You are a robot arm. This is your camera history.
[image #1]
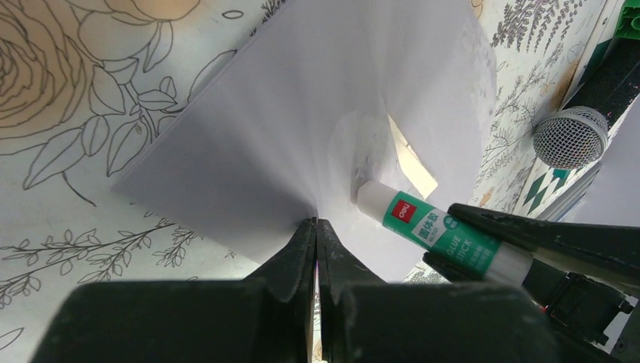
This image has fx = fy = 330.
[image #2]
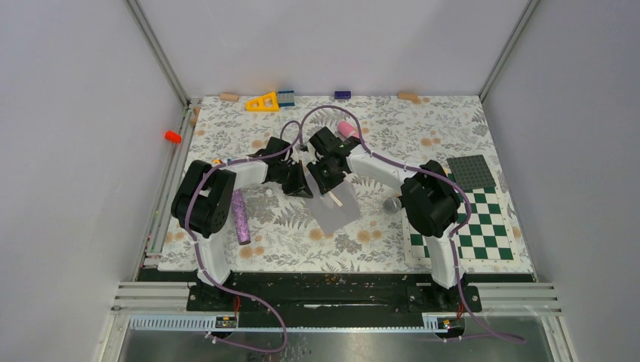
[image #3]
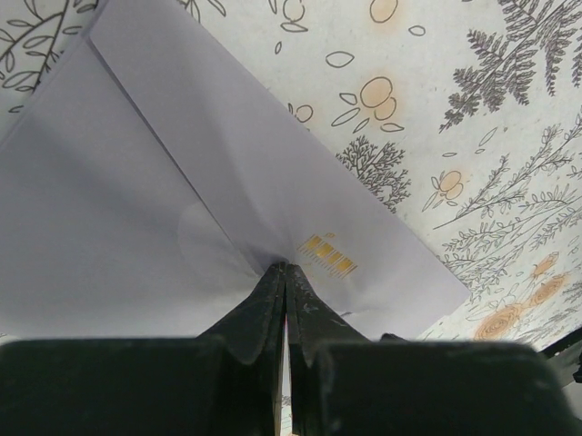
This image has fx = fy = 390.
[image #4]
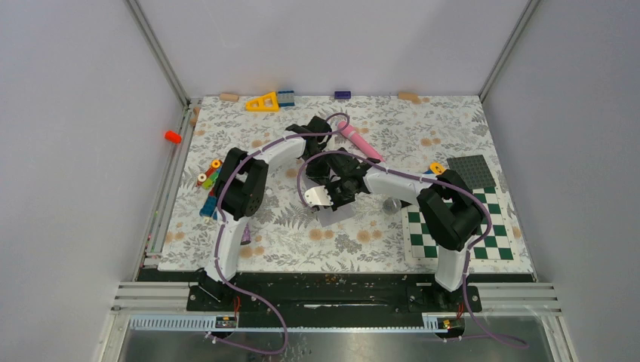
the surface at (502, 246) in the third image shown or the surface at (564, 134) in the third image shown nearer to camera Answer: The surface at (564, 134) in the third image shown.
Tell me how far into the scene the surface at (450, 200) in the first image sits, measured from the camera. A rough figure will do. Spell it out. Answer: Twenty-four centimetres.
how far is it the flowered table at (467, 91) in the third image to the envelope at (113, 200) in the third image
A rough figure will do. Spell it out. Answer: Twelve centimetres.
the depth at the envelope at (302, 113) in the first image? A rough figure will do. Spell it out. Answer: Twelve centimetres.
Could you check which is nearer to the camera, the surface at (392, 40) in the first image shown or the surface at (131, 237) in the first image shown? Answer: The surface at (131, 237) in the first image shown.
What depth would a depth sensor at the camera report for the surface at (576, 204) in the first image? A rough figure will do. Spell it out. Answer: Sixty-seven centimetres.
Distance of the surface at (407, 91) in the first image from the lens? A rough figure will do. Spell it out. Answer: Fifteen centimetres.
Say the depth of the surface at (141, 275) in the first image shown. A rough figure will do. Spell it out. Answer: Eleven centimetres.
